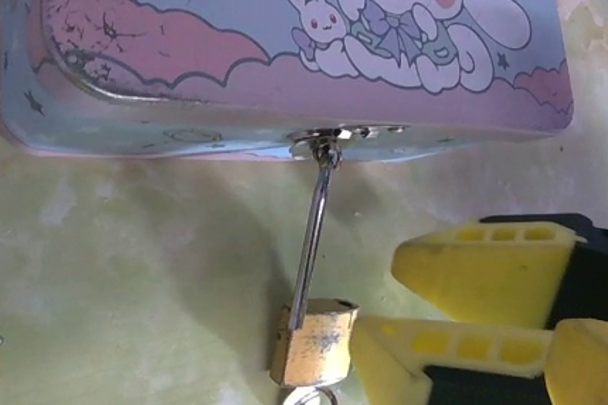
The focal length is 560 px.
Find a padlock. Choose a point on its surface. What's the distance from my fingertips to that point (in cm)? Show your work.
Where the fingertips would meet: pixel (268, 312), depth ≈ 9.5 cm
Padlock: pixel (311, 357), depth ≈ 18.6 cm
Forward = object depth − fingertip depth = 18.6 − 9.5 = 9.1 cm
Right of the fingertips ≈ 1.5 cm
Down from the fingertips ≈ 4.3 cm
Distance = √(forward² + right² + down²) = √(9.1² + 1.5² + 4.3²) = 10.2 cm
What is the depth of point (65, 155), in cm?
16.8
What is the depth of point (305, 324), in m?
0.184
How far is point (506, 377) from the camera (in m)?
0.134
